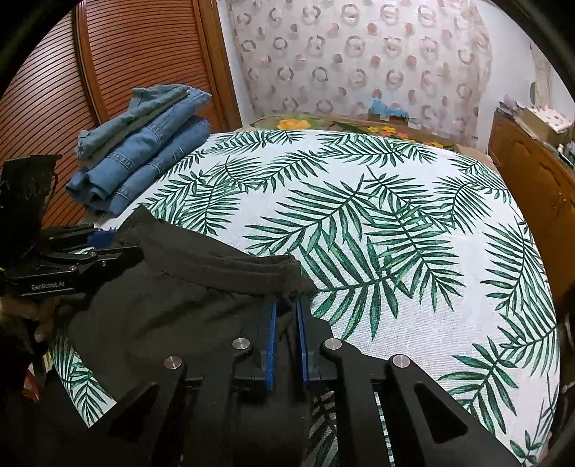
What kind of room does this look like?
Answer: a bedroom
I'm wondering how far pixel (323, 240) is from pixel (296, 109). Give it in cm.
Answer: 207.0 centimetres
Which of these two is further from the camera: the bed at (413, 252), pixel (116, 311)?
Answer: the bed at (413, 252)
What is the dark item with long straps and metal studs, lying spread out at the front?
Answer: a dark piece of clothing
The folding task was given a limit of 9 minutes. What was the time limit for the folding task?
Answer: The time limit for the folding task was 9 minutes.
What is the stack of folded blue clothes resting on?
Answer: The folded blue clothes are on the bed with the leaf-print sheet.
Which lies at a shorter distance from the camera: pixel (207, 257) or pixel (193, 144)?
Answer: pixel (207, 257)
